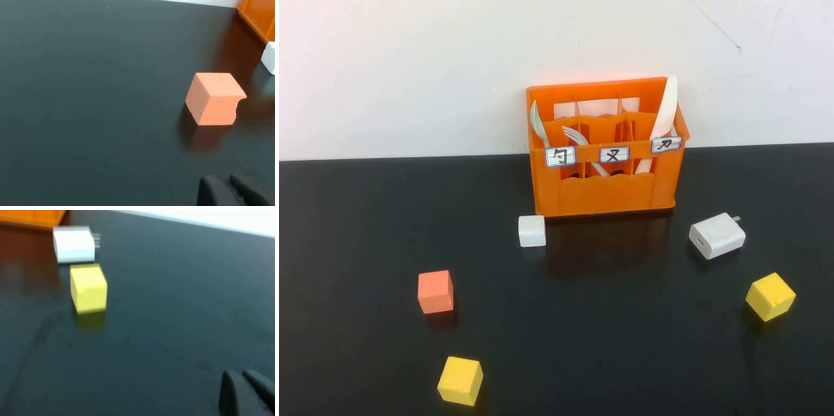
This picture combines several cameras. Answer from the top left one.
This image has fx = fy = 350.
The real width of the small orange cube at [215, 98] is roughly 55 mm.
